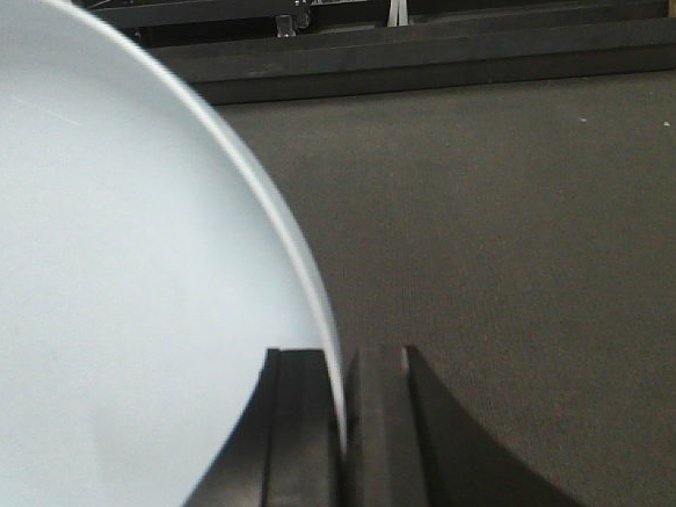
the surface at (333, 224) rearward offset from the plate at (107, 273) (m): 0.479
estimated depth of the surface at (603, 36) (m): 0.821
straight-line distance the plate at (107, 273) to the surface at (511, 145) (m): 0.652
